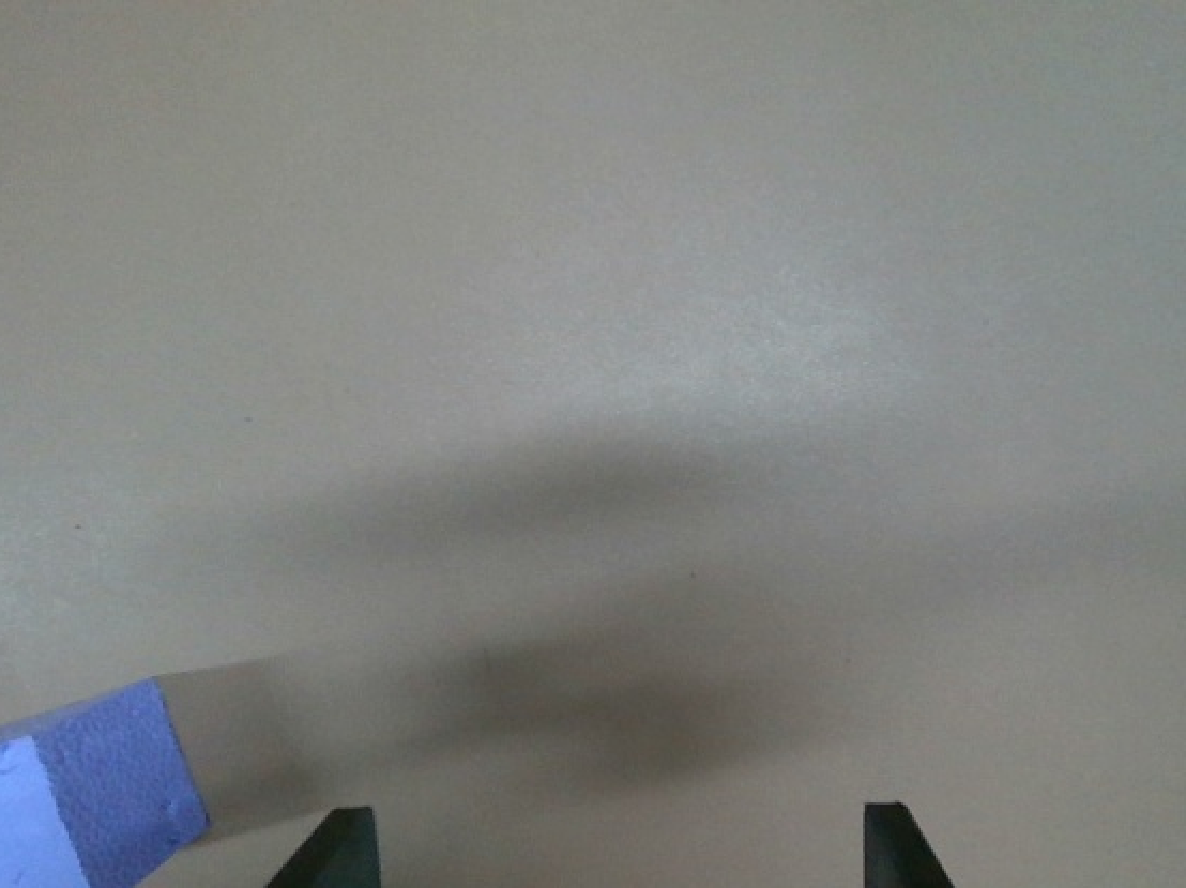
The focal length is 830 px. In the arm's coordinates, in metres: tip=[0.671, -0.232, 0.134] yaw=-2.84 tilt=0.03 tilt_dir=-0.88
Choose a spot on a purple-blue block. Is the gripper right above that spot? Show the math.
Purple-blue block: pixel (95, 801)
Where the gripper would land: (647, 645)
Error right in the image ≈ -0.175 m
Error up in the image ≈ -0.039 m
Image right, in the arm's axes = (cos(yaw), sin(yaw)) = (cos(-2.84), sin(-2.84)) = (-0.955, -0.297)
Image up, in the arm's axes = (-sin(yaw), cos(yaw)) = (0.297, -0.955)
Move = error right × image right + error up × image up = -0.175 × (-0.955, -0.297) + (-0.039) × (0.297, -0.955) = (0.156, 0.089) m
Target = tip + move = (0.671, -0.232) + (0.156, 0.089) = (0.827, -0.143) m
Length of the move = √(0.156² + 0.089²) = 0.180 m
Lined up (within 0.02 m)? 0.180 ≥ 0.02, so no
